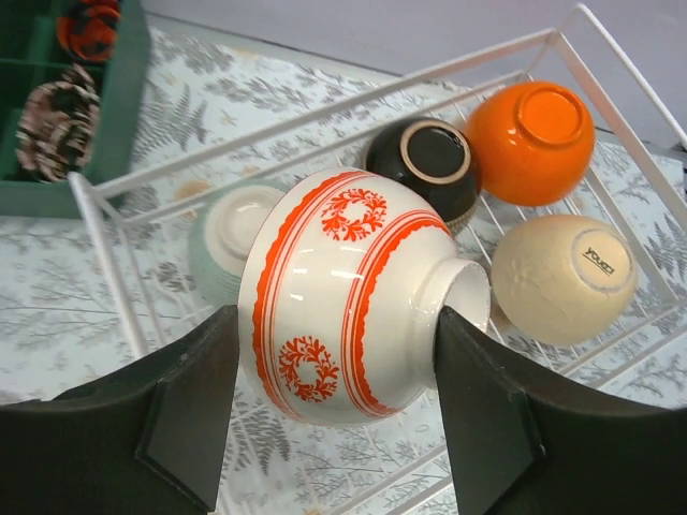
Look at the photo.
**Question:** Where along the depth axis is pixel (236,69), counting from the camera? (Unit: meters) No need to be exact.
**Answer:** Approx. 0.44 m

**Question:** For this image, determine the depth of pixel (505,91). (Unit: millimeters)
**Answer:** Approx. 361 mm

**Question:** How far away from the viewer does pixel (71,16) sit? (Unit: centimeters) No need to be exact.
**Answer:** Approx. 37 cm

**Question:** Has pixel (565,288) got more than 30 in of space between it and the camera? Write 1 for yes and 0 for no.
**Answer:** 0

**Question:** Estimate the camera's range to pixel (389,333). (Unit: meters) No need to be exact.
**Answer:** Approx. 0.13 m

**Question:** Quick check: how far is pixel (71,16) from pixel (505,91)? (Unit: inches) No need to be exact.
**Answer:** Approx. 15 in

